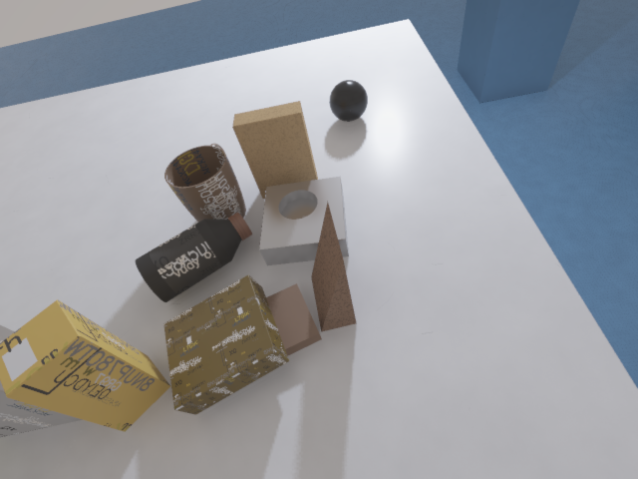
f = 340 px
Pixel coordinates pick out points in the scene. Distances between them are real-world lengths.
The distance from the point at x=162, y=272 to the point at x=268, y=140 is 17.7 cm.
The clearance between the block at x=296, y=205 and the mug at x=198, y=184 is 3.1 cm.
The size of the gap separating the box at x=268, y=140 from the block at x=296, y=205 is 1.2 cm.
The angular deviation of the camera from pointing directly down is 39 degrees.
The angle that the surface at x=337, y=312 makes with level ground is 90 degrees.
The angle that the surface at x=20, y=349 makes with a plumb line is 90 degrees.
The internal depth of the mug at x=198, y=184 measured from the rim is 7.3 cm.
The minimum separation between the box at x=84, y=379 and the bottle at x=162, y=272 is 4.9 cm.
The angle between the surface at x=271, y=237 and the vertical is 90 degrees.
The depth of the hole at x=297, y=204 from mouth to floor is 1.4 cm.
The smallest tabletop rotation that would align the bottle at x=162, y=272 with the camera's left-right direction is 35 degrees.
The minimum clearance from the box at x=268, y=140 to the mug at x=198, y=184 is 1.8 cm.
